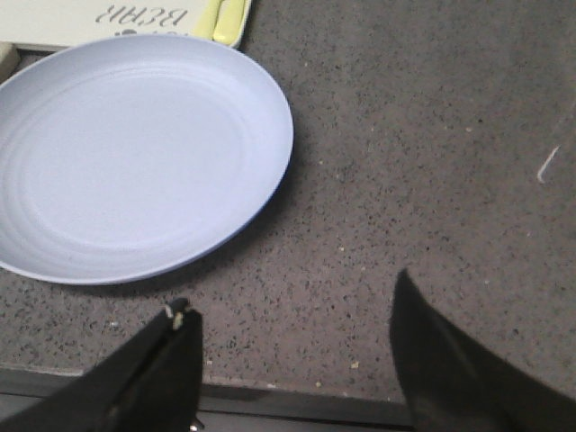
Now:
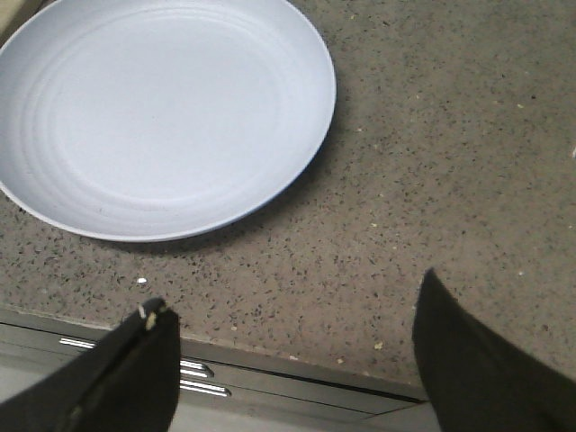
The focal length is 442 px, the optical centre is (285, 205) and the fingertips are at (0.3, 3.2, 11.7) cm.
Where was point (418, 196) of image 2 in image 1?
[382, 218]
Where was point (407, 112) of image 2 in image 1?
[364, 144]
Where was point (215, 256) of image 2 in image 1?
[187, 292]
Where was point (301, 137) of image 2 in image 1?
[264, 173]
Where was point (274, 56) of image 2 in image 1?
[234, 103]
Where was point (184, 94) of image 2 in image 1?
[152, 144]
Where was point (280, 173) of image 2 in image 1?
[246, 207]
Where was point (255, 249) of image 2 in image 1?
[226, 282]
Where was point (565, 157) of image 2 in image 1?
[516, 172]
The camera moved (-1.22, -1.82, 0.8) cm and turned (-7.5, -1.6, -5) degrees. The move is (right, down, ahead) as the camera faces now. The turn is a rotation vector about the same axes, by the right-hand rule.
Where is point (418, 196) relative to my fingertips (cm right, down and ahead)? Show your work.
Match in image 1: (382, 218)
Lens distortion: small
With the camera's turn undone = (382, 218) rotated by (7.5, 1.6, 5) degrees = (396, 169)
Parallax in y = 169 − 196 = -27 px
Pixels from centre = 169 − 205 = -36 px
Depth = (focal length × move down − pixels from centre × move ahead) / parallax = (442 × (-1.82) − (-36) × 0.8) / (-27) = (-804.44 − (-28.8)) / (-27) = -775.64 / (-27) = 28.7 cm
Right of the camera = (x − centre x) × depth / focal length = (418 − 285) × 28.7 / 442 = 8.6 cm
Down from the camera = (y − centre y) × depth / focal length = (196 − 205) × 28.7 / 442 = -0.6 cm
From the fingertips = (right, down, depth) − fingertips = (8.6, -0.6, 28.7) − (0.3, 3.2, 11.7) = (8.3, -3.8, 17.0) cm
Between the fingers? no
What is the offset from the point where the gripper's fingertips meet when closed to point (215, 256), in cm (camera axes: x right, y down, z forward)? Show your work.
Match in image 1: (187, 292)
Lens distortion: small
With the camera's turn undone = (187, 292) rotated by (7.5, 1.6, 5) degrees = (197, 225)
Parallax in y = 225 − 256 = -31 px
Pixels from centre = 225 − 205 = 20 px
Depth = (focal length × move down − pixels from centre × move ahead) / parallax = (442 × (-1.82) − 20 × 0.8) / (-31) = (-804.44 − 16) / (-31) = -820.44 / (-31) = 26.5 cm
Right of the camera = (x − centre x) × depth / focal length = (215 − 285) × 26.5 / 442 = -4.2 cm
Down from the camera = (y − centre y) × depth / focal length = (256 − 205) × 26.5 / 442 = 3.1 cm
From the fingertips = (right, down, depth) − fingertips = (-4.2, 3.1, 26.5) − (0.3, 3.2, 11.7) = (-4.5, -0.1, 14.8) cm
Between the fingers? no
